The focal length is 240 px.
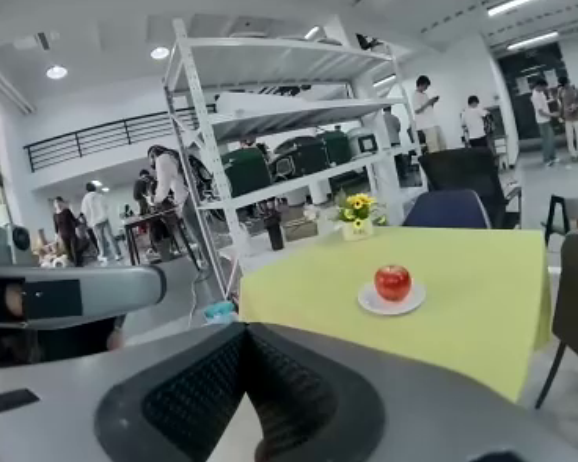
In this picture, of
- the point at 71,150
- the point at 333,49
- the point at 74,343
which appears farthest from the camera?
the point at 71,150

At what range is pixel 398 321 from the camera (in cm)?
45.3

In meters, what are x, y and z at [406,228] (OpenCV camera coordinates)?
(0.462, -0.005, 0.917)

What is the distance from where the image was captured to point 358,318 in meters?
0.499

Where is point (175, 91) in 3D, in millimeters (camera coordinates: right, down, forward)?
(-754, -954, 1334)

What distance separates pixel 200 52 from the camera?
3.118ft

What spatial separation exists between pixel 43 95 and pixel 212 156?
7.062m

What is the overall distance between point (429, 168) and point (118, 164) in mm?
6483

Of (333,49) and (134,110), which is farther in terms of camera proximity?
(134,110)

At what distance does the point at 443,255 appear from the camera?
642 mm

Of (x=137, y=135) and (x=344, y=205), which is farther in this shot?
(x=137, y=135)

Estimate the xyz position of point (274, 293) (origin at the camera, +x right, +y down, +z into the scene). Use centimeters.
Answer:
(-4.1, 18.3, 69.2)

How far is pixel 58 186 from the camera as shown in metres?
4.315

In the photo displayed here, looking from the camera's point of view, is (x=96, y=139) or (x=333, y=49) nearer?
(x=333, y=49)

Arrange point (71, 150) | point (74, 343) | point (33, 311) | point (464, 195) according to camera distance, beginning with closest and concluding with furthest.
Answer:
point (33, 311)
point (74, 343)
point (464, 195)
point (71, 150)

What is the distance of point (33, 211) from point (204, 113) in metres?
6.389

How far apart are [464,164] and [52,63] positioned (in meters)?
6.871

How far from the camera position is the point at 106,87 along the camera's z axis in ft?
14.469

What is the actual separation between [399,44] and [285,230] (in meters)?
3.709

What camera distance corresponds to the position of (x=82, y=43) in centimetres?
275.6

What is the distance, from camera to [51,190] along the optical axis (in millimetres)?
4209

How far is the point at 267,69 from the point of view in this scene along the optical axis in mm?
1489

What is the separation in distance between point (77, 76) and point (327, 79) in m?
6.050
